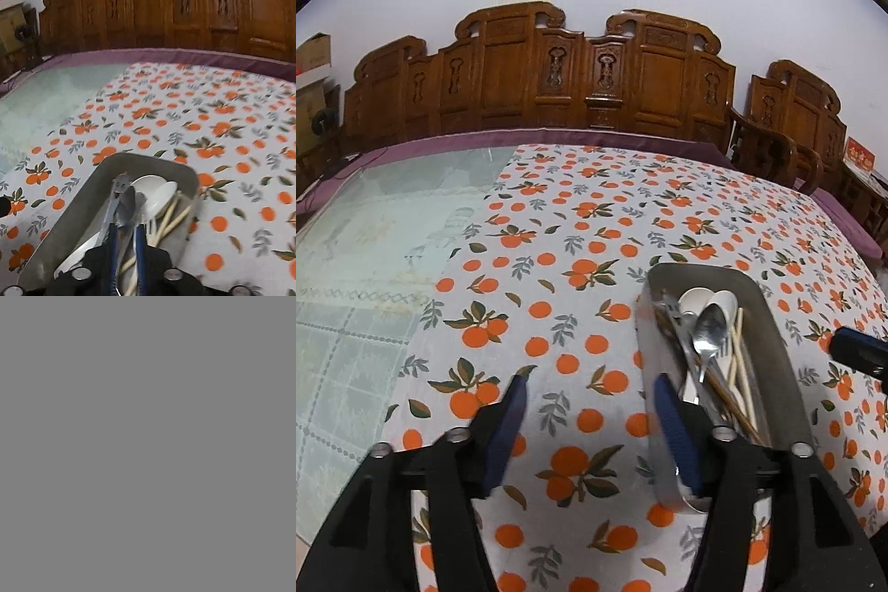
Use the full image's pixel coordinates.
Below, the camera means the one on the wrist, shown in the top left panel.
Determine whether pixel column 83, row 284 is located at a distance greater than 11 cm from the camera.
no
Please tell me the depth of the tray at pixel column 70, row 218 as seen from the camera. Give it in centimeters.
22.3 cm
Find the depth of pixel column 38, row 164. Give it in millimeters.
370 mm
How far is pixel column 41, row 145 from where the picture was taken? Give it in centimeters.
41.5 cm
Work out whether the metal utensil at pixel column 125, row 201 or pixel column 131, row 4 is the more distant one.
pixel column 131, row 4
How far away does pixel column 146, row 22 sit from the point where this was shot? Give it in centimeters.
124.1 cm
